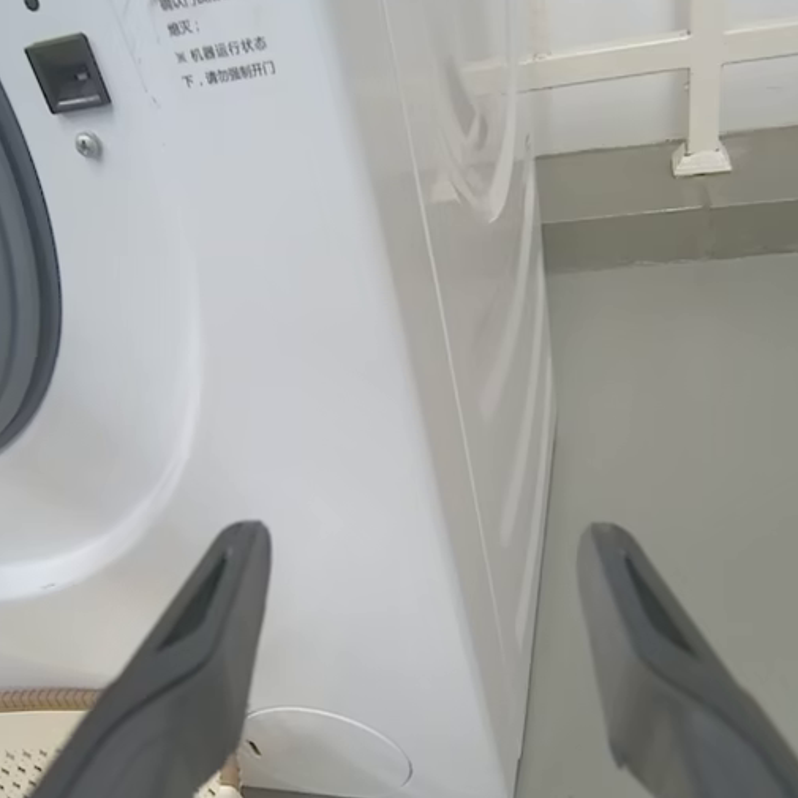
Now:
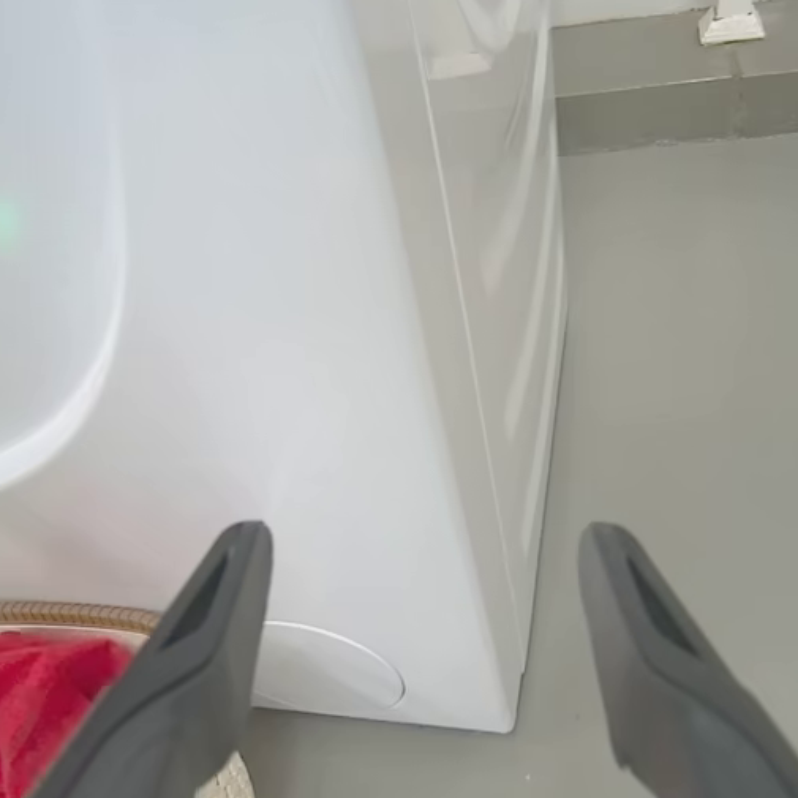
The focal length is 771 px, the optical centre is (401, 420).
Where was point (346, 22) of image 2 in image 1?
[377, 251]
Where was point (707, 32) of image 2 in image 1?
[679, 165]
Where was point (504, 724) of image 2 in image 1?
out of view
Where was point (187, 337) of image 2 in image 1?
[240, 465]
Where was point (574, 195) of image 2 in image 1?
[564, 309]
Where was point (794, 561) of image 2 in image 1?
[767, 652]
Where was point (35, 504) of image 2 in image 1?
[92, 600]
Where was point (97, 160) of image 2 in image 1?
[177, 331]
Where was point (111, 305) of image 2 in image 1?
[179, 439]
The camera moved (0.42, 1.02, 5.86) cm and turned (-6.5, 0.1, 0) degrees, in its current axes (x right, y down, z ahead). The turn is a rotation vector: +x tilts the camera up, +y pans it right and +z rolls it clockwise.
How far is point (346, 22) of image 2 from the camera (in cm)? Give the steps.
Same point in image 1: (377, 251)
Lens distortion: small
With the camera's turn undone = (377, 251) rotated by (6.5, -0.1, 0) degrees = (375, 157)
Disparity in y = 157 - 22 = 135 px
Pixels from centre = 157 - 420 = -263 px
Depth = (focal length * move down - pixels from centre * move ahead) / disparity = (771 * 1.02 - (-263) * 5.86) / 135 = (786.42 - (-1541.18)) / 135 = 2327.6 / 135 = 17.2 cm
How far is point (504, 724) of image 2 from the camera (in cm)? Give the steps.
Same point in image 1: out of view, so can't triangulate
Depth ≈ 39.6 cm
